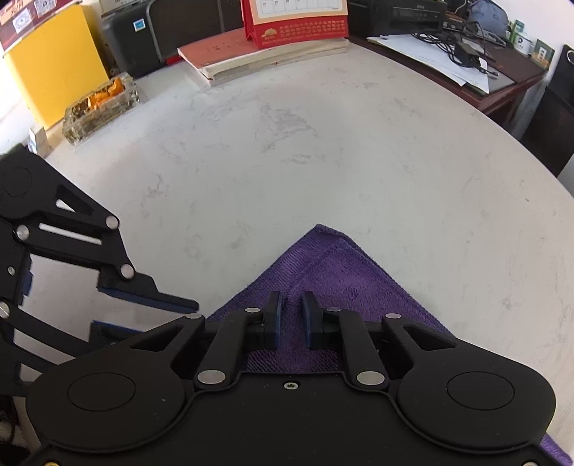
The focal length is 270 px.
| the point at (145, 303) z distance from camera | 13.9 cm. |
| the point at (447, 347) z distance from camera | 6.8 cm. |
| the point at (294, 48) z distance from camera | 35.0 cm. |
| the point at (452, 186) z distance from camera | 21.4 cm. |
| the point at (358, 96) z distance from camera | 30.0 cm. |
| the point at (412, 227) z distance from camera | 19.3 cm. |
